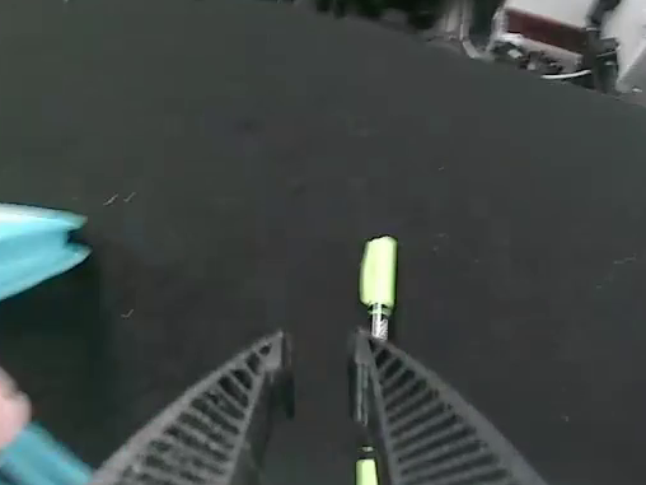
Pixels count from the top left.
Input: Please tell me the depth of pixel column 144, row 288 as seen from the camera.
Output: 28 centimeters
Input: I need to know which of pixel column 233, row 70 and pixel column 79, row 225 is farther from the camera.
Output: Pixel column 233, row 70
Input: How far back is pixel column 365, row 88 relative to pixel column 84, row 395, as seen by the camera?
Output: 12 centimeters
Input: Q: distance between pixel column 79, row 225 and pixel column 144, row 288?
Output: 5 centimeters
Input: Judging from the image, how far is pixel column 84, row 395 from pixel column 233, row 70?
Output: 21 centimeters
Input: How far from the camera would you say pixel column 131, row 201 is?
Output: 30 centimeters
Input: Where along the depth axis is pixel column 514, row 269, counting from the camera?
Output: 31 centimeters
